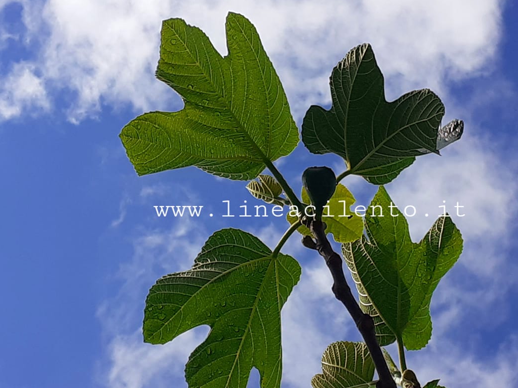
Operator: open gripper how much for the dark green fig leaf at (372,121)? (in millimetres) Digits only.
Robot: 112
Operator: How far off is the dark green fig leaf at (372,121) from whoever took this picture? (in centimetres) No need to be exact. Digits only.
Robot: 70
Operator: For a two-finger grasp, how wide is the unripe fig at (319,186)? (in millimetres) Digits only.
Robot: 25
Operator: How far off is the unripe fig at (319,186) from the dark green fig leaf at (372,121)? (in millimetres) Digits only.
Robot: 90
